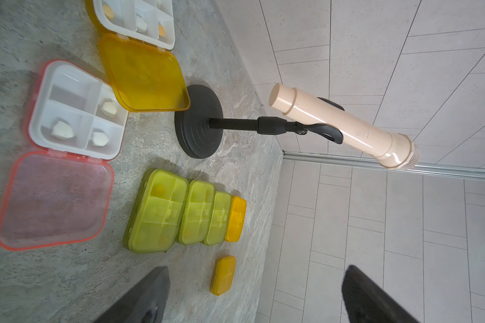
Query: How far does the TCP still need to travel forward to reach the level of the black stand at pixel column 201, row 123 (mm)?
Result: About 237 mm.
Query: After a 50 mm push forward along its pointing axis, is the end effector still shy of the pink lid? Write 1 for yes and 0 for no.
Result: 1
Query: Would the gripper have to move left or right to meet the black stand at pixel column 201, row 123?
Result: Left.
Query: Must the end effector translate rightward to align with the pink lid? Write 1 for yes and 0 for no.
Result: 0
